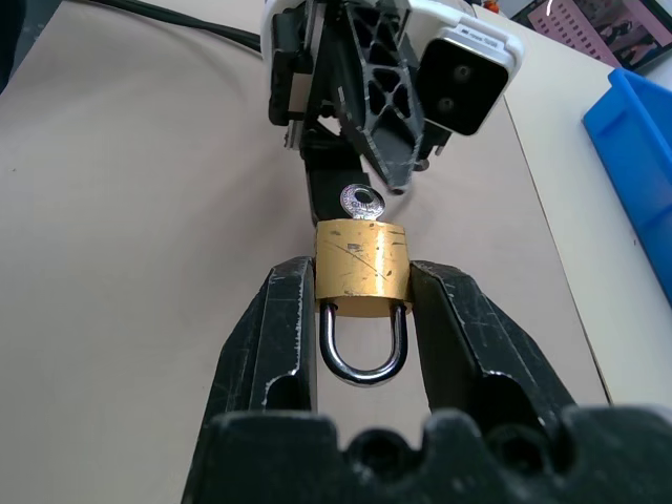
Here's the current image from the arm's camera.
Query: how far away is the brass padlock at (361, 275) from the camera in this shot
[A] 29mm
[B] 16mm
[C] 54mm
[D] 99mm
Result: [D] 99mm
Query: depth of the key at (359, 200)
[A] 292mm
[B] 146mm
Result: [B] 146mm
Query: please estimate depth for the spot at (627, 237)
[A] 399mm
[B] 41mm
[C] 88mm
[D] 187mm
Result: [A] 399mm
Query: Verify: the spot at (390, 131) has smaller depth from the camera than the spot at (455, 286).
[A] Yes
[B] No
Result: [B] No
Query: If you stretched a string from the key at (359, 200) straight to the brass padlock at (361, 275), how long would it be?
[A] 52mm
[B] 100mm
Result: [A] 52mm
